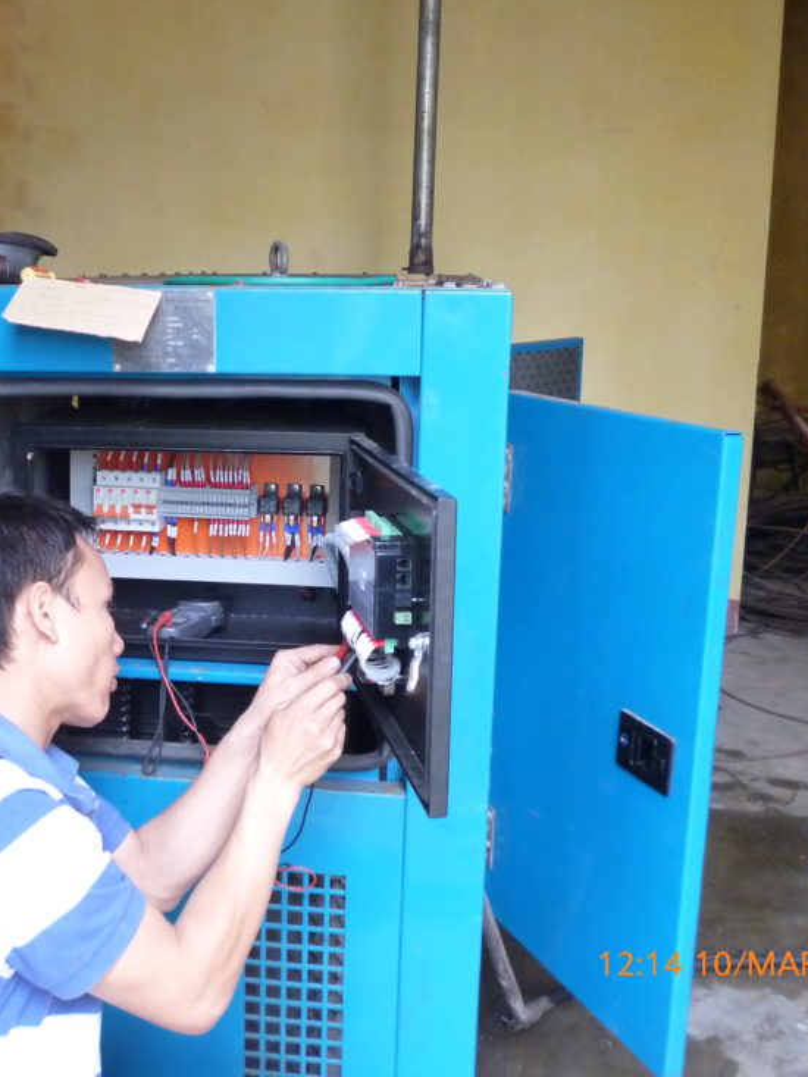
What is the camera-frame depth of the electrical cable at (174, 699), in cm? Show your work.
Edges: (194, 609), (202, 758)
Actual size parallel to the image plane: about 18.4 cm
Size in the image = sqrt((202 - 194)^2 + (758 - 609)^2) = 149 px
Focal length: about 1220 px
Depth = focal length * actual size / size in the image = 1220 * 18.4 / 149 = 150.7 cm
